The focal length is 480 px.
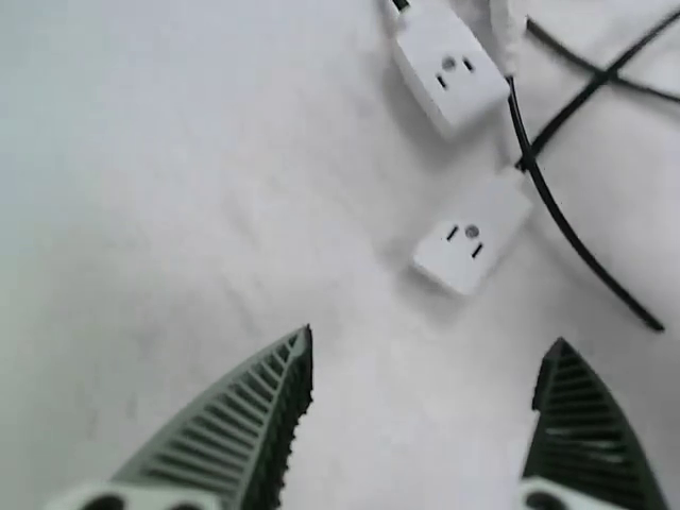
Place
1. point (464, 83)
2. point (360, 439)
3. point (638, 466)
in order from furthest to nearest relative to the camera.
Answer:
point (360, 439), point (464, 83), point (638, 466)

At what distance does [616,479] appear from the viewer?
0.082 meters

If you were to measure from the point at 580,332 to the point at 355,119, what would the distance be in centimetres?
12.3

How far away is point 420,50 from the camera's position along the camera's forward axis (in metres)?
0.179

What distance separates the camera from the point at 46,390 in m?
0.227

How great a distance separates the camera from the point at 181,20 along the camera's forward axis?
0.199m

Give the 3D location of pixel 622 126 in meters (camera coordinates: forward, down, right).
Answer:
(0.182, -0.046, 0.110)

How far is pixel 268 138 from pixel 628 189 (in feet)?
0.463

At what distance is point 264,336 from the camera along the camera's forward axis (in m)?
0.208

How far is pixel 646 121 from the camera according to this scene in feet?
0.592

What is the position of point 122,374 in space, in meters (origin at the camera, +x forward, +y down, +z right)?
(0.220, 0.057, -0.093)

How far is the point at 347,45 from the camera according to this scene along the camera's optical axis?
0.626 feet

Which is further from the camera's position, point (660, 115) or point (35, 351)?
point (35, 351)

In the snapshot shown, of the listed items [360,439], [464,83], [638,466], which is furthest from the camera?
[360,439]

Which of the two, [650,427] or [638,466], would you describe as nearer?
[638,466]

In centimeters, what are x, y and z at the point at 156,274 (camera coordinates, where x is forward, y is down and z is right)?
(21.2, 1.1, -7.5)

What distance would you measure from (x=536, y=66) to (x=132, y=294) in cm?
19.0

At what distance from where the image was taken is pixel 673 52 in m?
0.177

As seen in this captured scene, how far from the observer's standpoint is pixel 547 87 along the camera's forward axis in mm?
183

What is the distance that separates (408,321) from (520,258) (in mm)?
51

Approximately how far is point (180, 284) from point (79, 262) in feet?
0.158

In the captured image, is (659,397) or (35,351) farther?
(35,351)

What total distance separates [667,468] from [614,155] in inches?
5.10
